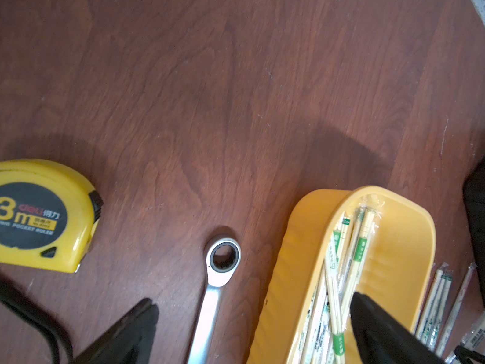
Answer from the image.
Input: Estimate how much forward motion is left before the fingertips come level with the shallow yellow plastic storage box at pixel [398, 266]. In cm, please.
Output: 10.9 cm from the fingertips.
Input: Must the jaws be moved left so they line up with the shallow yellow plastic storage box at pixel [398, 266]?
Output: No
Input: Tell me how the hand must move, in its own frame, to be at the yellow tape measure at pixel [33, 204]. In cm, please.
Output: The hand-frame displacement from the fingertips to the yellow tape measure at pixel [33, 204] is 11.9 cm left, 3.0 cm up and 3.0 cm forward.
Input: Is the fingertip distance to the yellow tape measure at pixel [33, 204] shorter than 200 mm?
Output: Yes
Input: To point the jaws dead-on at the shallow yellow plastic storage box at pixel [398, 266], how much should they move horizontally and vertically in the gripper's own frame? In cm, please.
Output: To center the shallow yellow plastic storage box at pixel [398, 266] on the tool axis, the gripper moves 16.4 cm right and 10.1 cm down.
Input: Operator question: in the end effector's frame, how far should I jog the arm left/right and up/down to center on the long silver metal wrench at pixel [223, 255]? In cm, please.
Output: In gripper coordinates, pointing the fingers straight at the long silver metal wrench at pixel [223, 255] calls for a shift of 3.1 cm left and 4.9 cm down.
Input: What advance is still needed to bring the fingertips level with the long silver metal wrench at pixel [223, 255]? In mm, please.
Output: Looks like 75 mm.
